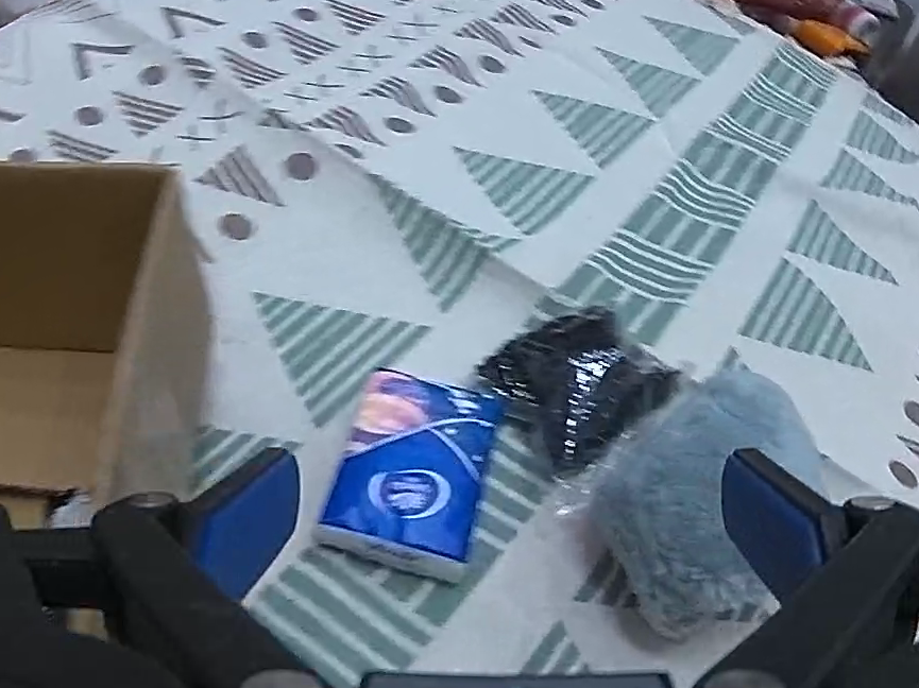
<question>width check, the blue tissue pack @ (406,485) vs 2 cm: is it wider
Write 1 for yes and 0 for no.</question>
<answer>1</answer>
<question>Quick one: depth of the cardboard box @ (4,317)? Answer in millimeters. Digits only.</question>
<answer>266</answer>
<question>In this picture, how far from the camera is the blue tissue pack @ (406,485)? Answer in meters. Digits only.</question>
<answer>0.255</answer>
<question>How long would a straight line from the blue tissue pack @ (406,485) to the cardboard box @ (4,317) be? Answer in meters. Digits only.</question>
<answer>0.174</answer>
